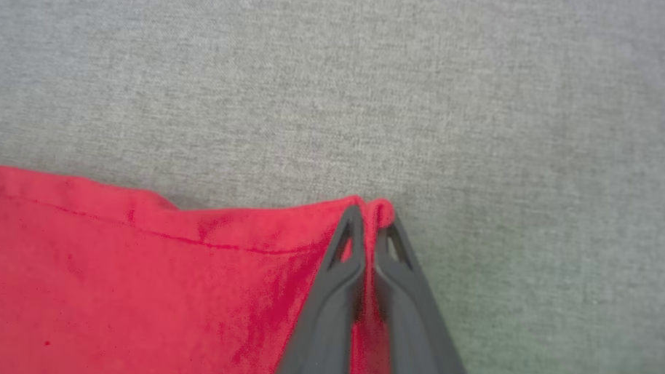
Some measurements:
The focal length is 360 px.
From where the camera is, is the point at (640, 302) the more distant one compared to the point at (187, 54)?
No
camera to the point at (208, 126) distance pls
13 centimetres
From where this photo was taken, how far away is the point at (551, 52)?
12 centimetres
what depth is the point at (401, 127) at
12 centimetres
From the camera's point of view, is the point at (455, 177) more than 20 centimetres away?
No
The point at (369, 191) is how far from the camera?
12 centimetres
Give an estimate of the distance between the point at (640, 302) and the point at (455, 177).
7 centimetres
